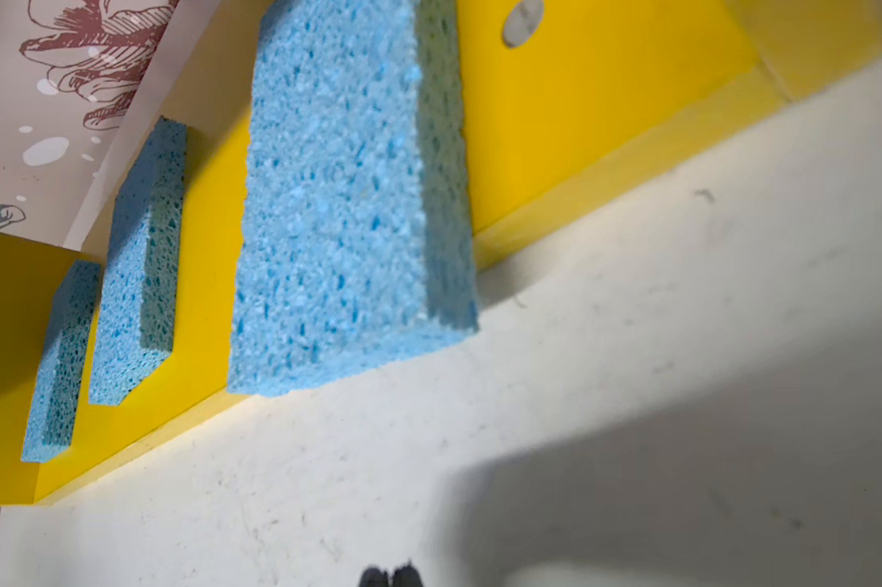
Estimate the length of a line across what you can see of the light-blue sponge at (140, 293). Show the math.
Actual span ≈ 12.9 cm
Edge pixels: (126, 397), (164, 119)
Span in pixels = √((164 − 126)² + (397 − 119)²) = 281 px
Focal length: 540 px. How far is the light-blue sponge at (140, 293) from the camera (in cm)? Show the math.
Depth = focal length × actual span / span in pixels = 540 × 12.9 / 281 = 24.8 cm
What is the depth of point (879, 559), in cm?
6.1
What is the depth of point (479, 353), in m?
0.113
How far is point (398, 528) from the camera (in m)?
0.121
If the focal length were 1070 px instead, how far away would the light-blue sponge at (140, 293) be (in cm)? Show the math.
Depth = focal length × actual span / span in pixels = 1070 × 12.9 / 281 = 49.1 cm
